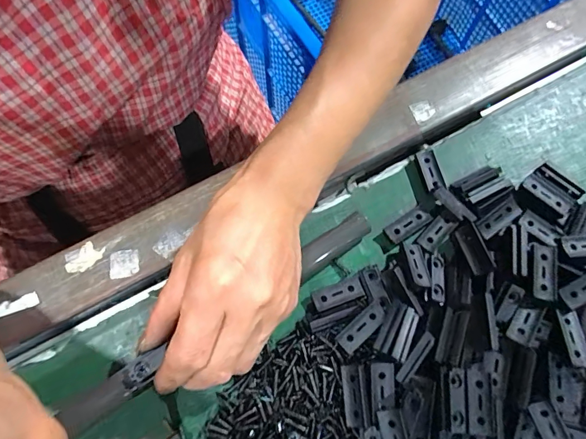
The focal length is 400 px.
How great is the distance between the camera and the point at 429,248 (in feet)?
0.932

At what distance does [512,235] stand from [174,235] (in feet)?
0.757

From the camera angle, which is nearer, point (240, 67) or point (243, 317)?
point (243, 317)

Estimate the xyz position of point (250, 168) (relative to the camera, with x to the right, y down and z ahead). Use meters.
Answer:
(-0.026, -0.031, 0.247)

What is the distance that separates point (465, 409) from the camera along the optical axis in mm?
234

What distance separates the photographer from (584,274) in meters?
0.256

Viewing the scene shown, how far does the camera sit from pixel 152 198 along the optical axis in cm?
40.9

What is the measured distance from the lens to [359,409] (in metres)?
0.237

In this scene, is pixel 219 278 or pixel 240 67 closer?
pixel 219 278

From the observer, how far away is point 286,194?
248 mm

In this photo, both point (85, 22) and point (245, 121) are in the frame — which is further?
point (245, 121)

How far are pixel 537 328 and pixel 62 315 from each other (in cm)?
30.8

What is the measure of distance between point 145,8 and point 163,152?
173 millimetres

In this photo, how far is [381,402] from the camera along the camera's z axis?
0.241m

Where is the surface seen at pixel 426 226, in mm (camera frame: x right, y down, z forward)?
(97, 5, 290)

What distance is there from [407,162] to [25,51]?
25.5 centimetres

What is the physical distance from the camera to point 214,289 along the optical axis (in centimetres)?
19.6

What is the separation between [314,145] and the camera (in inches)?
10.21

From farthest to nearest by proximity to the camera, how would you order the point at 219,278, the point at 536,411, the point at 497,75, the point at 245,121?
the point at 245,121
the point at 497,75
the point at 536,411
the point at 219,278

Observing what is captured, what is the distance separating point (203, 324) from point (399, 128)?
0.210 m

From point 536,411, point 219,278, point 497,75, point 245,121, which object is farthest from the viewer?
point 245,121

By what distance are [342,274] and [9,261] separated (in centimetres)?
37.6

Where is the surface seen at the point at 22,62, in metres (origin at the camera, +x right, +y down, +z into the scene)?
(-0.143, -0.083, 0.212)
